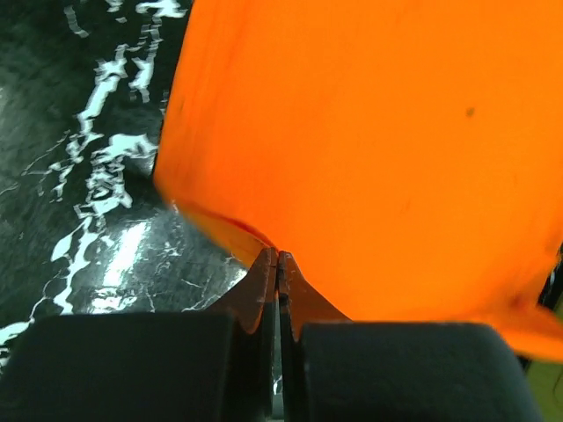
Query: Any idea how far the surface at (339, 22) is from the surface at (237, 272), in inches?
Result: 7.7 inches.
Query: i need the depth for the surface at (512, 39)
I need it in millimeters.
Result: 335 millimeters.
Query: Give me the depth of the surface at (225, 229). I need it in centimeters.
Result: 24.0 centimeters.
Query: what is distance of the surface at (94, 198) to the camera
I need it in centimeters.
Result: 19.1 centimeters.
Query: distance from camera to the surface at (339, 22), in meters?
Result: 0.244 meters.
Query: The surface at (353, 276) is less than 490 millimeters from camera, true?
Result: Yes.
